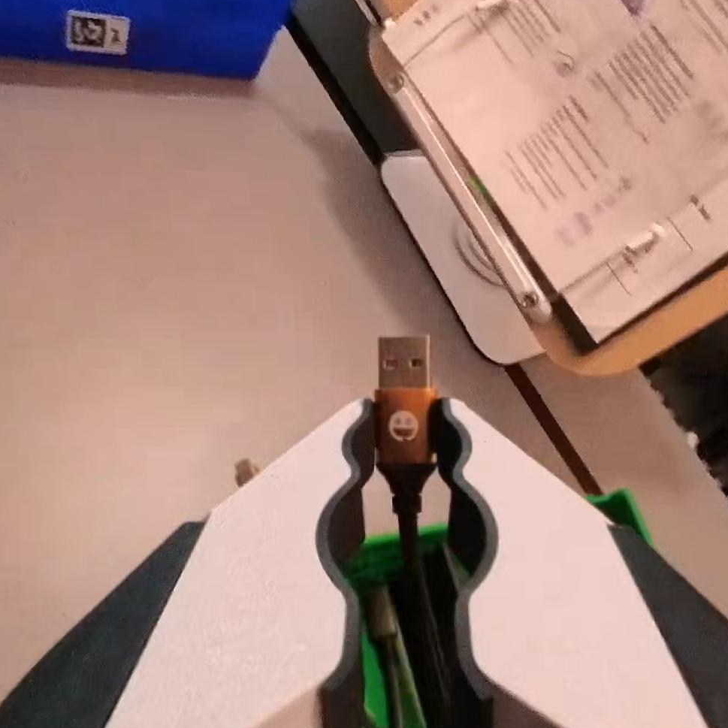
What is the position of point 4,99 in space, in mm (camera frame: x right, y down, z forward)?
(-235, -167, 459)

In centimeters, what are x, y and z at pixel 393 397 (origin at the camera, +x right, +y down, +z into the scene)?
(0.8, 0.9, 13.8)

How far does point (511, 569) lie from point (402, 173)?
56.2 centimetres

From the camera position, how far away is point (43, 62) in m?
0.490

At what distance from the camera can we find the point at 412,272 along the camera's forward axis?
0.549 m

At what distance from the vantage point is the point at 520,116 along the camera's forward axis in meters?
0.448

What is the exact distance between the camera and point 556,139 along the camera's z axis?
43.7cm

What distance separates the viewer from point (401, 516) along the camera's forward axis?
145 mm

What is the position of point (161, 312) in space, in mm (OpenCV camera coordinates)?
(-130, -28, 424)

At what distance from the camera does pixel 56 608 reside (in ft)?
1.004

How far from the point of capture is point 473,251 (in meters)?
0.587

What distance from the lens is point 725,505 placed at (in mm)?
575

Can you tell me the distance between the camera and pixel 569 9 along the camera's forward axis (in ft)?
1.433
